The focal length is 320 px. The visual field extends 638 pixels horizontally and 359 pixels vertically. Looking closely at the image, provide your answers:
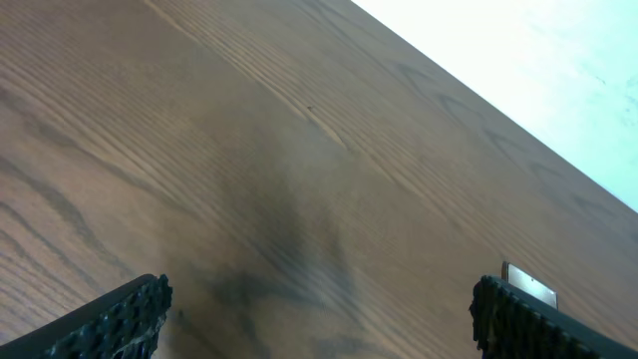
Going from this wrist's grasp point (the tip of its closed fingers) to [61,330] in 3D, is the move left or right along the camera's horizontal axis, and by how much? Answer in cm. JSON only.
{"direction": "left", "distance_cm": 5.0}

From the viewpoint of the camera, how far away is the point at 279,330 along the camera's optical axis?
264mm

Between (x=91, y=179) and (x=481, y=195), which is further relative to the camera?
(x=481, y=195)

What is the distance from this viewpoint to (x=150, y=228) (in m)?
0.264

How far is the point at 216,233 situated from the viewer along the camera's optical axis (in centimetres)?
28.4

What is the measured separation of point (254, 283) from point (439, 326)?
0.631ft

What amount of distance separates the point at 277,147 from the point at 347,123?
0.376 feet

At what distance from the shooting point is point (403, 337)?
30.4 centimetres

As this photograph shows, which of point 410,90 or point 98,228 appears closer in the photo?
point 98,228

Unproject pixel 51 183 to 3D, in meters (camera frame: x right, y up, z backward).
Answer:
(-0.213, -0.003, -0.252)

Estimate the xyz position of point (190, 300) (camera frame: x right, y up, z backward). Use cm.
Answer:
(-10.1, -9.3, -24.9)

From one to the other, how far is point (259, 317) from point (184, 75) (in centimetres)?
27.1

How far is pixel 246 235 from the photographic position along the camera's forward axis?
0.964ft

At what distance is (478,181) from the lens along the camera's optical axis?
18.96 inches

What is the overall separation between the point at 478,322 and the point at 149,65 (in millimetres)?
384

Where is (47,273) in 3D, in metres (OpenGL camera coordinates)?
(-0.191, -0.065, -0.223)

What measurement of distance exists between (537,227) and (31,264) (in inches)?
23.08

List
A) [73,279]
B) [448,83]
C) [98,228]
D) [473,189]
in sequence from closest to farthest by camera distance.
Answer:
1. [73,279]
2. [98,228]
3. [473,189]
4. [448,83]

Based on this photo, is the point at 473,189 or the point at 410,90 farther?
the point at 410,90

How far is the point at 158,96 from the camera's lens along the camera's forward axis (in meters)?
0.333

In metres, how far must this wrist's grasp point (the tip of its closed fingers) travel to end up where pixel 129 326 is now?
0.050

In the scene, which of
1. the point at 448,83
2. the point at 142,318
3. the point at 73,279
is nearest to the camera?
the point at 142,318

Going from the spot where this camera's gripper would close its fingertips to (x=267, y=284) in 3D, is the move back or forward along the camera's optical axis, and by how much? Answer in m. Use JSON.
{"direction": "forward", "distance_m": 0.184}

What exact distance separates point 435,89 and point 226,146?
0.400m

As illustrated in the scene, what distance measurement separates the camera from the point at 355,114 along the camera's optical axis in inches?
17.56

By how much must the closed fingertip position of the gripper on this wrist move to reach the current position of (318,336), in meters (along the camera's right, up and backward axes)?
(-0.002, -0.099, -0.178)

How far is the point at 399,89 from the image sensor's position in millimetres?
524
